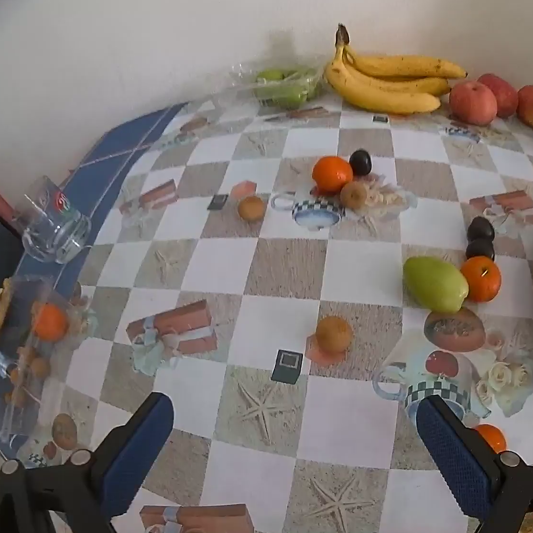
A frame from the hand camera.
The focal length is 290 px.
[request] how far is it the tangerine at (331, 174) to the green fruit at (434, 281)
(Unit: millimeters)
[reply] The distance separating the tangerine at (331, 174) and the green fruit at (434, 281) is roughly 149 millimeters.
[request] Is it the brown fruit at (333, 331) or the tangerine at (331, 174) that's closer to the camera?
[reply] Between the brown fruit at (333, 331) and the tangerine at (331, 174), the one more in the foreground is the brown fruit.
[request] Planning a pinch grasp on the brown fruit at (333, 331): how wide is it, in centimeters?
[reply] The breadth of the brown fruit at (333, 331) is about 2.6 centimeters.
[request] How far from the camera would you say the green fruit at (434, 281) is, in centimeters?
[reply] Along the camera's viewing axis, the green fruit at (434, 281) is 19.4 centimeters out.
